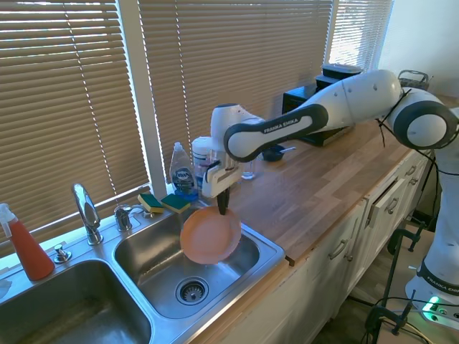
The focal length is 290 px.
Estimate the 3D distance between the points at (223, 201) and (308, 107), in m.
0.401
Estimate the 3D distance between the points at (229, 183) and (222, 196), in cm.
4.9
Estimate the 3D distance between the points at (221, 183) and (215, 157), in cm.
7.9
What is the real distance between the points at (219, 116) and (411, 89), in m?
0.473
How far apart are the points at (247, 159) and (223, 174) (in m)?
0.154
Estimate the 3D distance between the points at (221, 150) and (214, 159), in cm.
3.9
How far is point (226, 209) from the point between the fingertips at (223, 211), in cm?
1.3
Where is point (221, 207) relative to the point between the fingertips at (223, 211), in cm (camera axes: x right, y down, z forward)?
-0.7, -1.4, -1.5
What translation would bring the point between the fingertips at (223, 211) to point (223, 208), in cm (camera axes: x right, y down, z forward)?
0.0, -1.2, -1.9
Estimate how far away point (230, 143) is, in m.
0.722
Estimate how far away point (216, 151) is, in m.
0.841
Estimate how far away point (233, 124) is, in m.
0.807
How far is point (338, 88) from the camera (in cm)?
67.4
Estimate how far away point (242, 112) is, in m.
0.805
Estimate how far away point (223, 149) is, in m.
0.830
